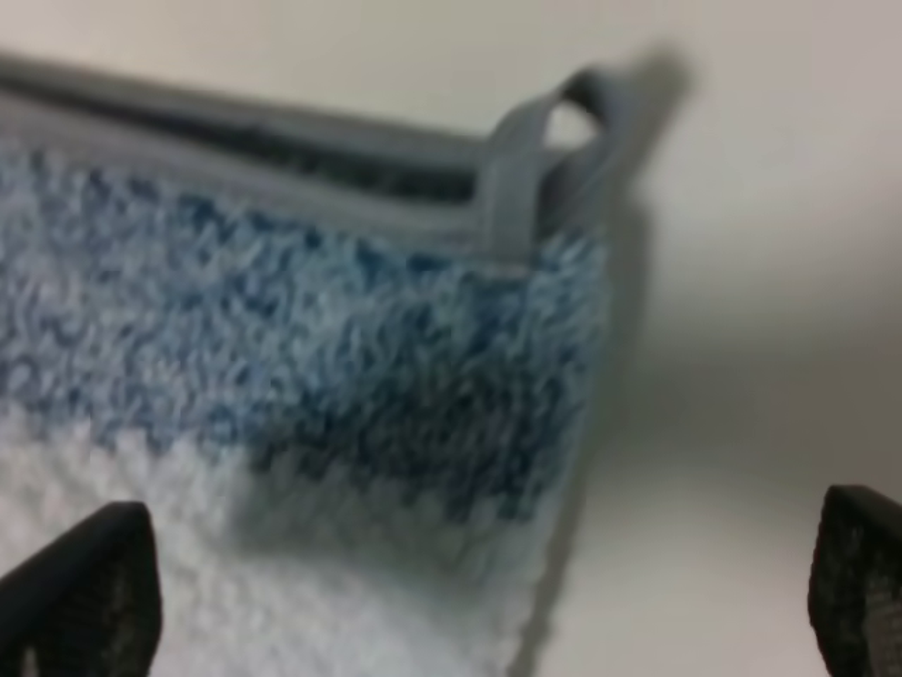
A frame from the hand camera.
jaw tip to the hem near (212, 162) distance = 6.7 cm
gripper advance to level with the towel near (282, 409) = 2.2 cm
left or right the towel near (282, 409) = left
